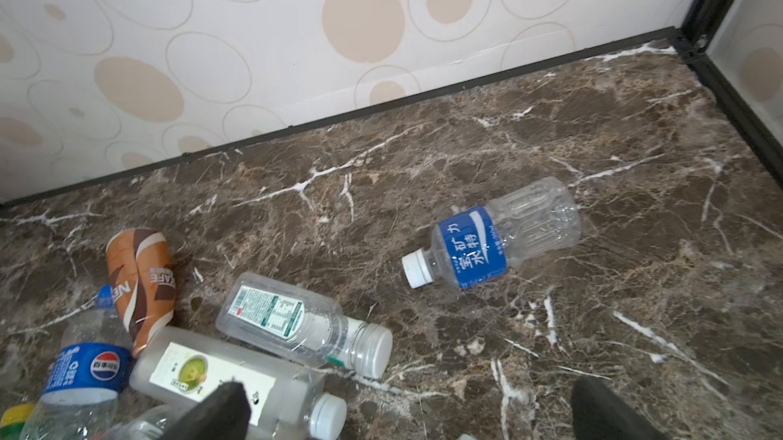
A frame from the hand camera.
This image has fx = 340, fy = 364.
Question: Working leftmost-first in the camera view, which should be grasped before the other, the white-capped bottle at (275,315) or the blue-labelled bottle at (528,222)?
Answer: the white-capped bottle

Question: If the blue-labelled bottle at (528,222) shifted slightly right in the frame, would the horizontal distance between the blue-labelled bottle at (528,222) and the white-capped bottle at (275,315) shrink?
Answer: no

